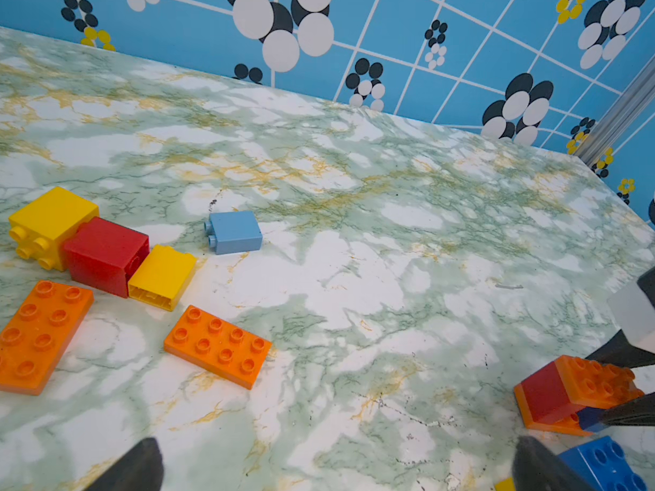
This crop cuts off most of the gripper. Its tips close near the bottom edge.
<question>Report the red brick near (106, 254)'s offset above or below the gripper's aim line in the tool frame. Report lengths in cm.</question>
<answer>2.0 centimetres down</answer>
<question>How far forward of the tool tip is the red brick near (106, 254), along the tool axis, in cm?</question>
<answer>14.9 centimetres</answer>
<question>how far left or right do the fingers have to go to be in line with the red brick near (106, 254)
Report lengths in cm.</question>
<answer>14.8 centimetres left</answer>
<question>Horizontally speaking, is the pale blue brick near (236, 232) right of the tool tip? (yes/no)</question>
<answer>no</answer>
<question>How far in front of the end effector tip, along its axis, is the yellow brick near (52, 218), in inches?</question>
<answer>6.4 inches</answer>
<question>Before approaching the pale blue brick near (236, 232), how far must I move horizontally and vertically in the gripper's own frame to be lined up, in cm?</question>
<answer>8.0 centimetres left / 3.6 centimetres down</answer>
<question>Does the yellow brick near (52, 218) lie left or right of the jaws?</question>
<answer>left</answer>
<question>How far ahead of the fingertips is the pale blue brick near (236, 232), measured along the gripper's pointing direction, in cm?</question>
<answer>22.0 centimetres</answer>
